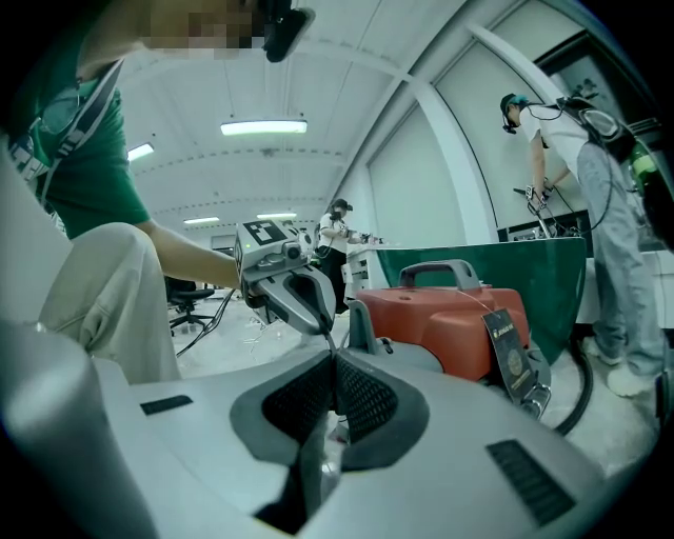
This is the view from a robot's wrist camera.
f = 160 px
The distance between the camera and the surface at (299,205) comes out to 445 cm.
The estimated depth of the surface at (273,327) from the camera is 153 cm.
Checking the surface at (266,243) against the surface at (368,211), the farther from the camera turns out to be the surface at (368,211).
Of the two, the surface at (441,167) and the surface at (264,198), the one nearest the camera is the surface at (441,167).
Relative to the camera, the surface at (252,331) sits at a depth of 144 cm.
